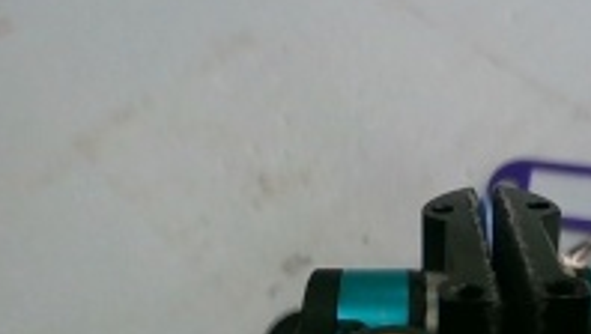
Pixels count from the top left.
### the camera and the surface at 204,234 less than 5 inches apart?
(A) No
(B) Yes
(A)

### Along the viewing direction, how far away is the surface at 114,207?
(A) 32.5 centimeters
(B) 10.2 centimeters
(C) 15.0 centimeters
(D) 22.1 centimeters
(D)

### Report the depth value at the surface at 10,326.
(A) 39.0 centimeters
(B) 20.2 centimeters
(B)

